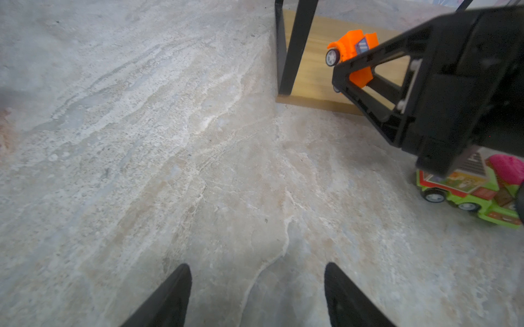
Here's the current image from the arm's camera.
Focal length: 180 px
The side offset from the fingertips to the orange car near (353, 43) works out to 8 cm right.
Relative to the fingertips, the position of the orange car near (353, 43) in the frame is higher.
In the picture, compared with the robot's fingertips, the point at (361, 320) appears lower.
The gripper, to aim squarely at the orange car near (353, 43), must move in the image up.
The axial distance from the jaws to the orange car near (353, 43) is 11 cm.
